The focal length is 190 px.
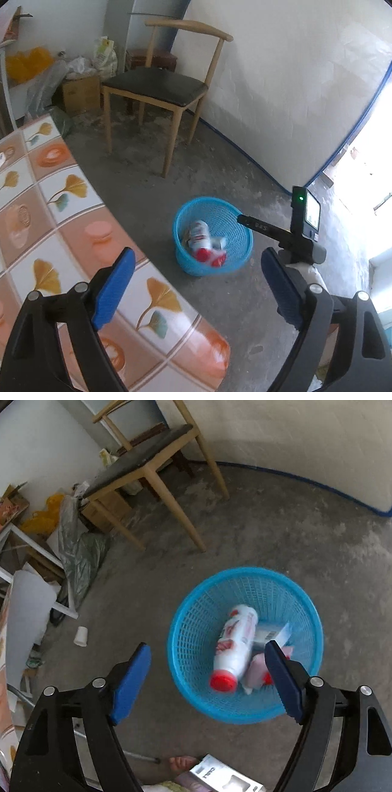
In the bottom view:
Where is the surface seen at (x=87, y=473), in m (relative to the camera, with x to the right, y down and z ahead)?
(-1.135, -1.240, 1.335)

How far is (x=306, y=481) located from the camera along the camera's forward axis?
62.9 cm

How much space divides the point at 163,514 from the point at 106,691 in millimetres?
1079

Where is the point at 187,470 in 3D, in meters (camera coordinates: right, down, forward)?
(-0.073, -0.864, 1.072)

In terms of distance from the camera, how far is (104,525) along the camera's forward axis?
1.195 metres

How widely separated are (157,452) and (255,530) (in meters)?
0.467

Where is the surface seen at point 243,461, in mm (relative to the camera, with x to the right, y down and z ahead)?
(246, -740, 799)

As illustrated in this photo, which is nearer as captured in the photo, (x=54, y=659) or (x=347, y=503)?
(x=347, y=503)

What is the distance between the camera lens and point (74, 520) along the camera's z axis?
0.987m

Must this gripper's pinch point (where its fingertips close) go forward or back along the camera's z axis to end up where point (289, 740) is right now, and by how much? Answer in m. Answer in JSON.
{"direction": "forward", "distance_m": 0.203}

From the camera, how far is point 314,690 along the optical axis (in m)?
0.061

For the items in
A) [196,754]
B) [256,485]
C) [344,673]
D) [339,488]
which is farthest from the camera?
[256,485]

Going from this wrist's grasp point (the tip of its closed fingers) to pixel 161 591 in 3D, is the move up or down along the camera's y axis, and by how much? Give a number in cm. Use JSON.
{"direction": "up", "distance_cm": 5.5}

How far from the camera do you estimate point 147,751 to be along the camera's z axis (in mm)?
464

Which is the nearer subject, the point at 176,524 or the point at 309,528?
the point at 309,528

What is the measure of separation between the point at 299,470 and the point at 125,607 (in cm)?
101.1

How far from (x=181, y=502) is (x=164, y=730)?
1107 millimetres

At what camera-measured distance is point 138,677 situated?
90 millimetres

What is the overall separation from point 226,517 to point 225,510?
0.211ft

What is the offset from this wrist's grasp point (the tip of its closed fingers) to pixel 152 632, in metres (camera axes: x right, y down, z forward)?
(-0.171, 0.097, 0.541)

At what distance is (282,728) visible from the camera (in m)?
0.358

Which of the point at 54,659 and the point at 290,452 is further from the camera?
the point at 54,659

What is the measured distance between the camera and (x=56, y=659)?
2.999 feet

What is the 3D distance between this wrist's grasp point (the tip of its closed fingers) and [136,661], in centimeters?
5.6

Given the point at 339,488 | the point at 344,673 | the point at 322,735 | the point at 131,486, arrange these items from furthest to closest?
the point at 131,486
the point at 339,488
the point at 344,673
the point at 322,735

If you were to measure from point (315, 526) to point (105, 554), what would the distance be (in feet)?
3.862

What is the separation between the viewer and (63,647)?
916 mm
